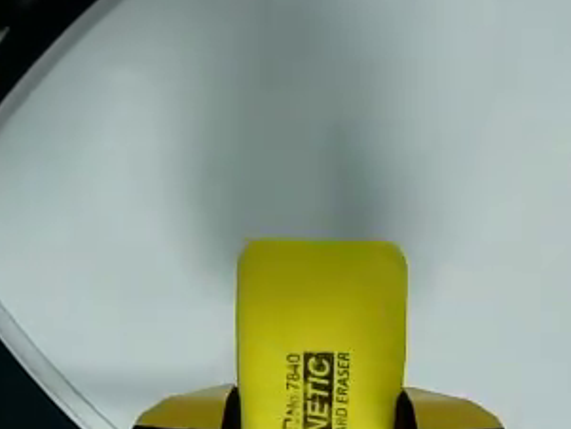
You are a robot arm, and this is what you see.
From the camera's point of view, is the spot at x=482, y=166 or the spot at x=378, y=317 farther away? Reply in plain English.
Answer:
The spot at x=482, y=166 is deeper.
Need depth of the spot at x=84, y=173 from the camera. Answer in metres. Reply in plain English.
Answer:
It's 0.195 m away.
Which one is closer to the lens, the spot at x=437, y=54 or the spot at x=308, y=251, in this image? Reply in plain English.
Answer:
The spot at x=308, y=251 is nearer the lens.
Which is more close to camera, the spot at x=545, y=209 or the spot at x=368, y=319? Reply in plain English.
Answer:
It looks like the spot at x=368, y=319 is nearer.
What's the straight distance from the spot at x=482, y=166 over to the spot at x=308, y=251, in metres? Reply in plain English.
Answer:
Roughly 0.145 m.
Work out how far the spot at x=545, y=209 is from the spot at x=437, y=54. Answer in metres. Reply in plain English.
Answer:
Somewhere around 0.111 m.
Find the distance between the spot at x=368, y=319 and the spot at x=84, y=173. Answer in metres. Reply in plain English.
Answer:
Around 0.168 m, point to point.
